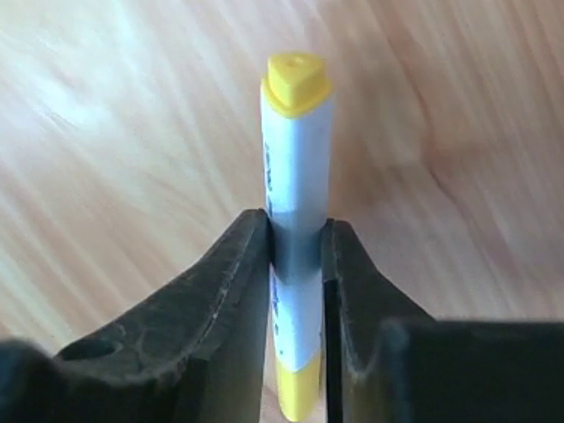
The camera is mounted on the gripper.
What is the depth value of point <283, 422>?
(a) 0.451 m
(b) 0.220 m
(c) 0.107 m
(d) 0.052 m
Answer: (b) 0.220 m
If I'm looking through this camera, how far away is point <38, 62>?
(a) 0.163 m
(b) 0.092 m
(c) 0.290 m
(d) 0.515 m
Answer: (a) 0.163 m
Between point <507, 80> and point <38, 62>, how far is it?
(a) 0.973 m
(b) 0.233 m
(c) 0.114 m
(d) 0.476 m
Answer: (c) 0.114 m
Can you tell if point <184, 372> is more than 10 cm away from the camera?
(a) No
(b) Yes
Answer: (a) No
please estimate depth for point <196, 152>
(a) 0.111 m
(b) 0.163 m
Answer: (b) 0.163 m
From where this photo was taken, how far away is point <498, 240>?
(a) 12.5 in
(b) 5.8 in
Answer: (b) 5.8 in
